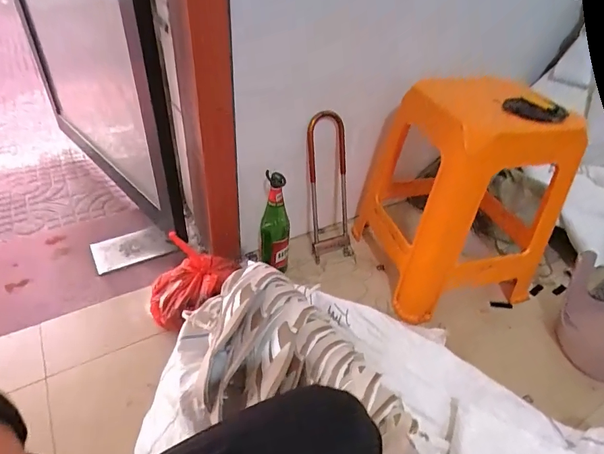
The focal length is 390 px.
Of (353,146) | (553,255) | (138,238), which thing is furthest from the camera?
(353,146)

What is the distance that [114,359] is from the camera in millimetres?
787

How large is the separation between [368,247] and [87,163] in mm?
899

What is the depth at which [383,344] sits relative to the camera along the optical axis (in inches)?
28.39

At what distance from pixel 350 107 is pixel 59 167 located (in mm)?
922

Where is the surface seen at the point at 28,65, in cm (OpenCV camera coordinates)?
(-105.2, -61.9, 151.0)

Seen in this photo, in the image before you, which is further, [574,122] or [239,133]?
[239,133]

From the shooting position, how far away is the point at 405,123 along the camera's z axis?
92.5cm

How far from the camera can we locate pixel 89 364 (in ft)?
2.54

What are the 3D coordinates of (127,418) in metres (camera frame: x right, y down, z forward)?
(-0.317, 0.348, 0.712)

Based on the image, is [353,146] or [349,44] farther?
[353,146]

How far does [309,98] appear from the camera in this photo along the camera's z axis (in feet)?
3.23

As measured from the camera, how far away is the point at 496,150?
0.72 metres

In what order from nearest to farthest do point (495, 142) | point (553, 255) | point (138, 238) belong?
point (495, 142), point (138, 238), point (553, 255)

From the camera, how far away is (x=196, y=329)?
2.355ft

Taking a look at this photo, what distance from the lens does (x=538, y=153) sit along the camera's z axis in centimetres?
73.6

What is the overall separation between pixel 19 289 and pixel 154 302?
12.59 inches

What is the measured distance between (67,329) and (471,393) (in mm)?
812

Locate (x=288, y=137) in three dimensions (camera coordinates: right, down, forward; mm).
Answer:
(-39, -260, 1137)

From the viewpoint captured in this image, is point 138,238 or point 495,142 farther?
point 138,238

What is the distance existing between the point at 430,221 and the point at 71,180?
42.74 inches

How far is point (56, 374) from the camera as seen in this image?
0.74 metres

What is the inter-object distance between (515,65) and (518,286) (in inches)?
29.98
